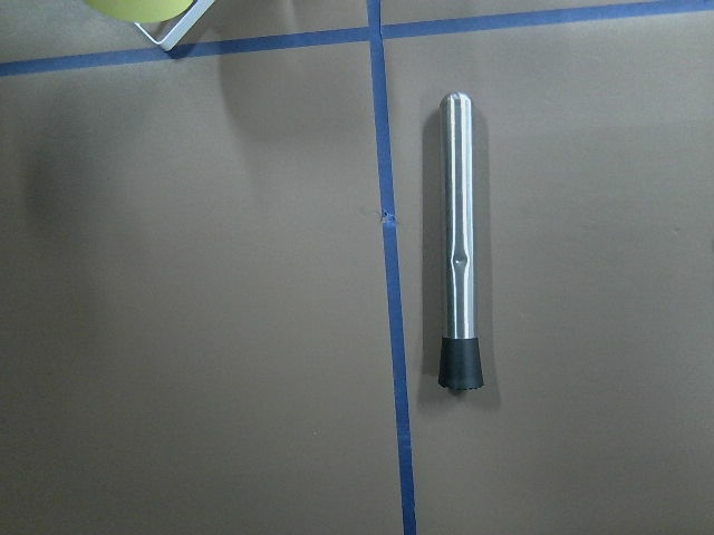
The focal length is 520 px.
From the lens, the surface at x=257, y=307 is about 38.9 centimeters away.
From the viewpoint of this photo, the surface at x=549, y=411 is 38.4 centimeters away.
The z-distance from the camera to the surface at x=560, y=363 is 38.2 centimeters.
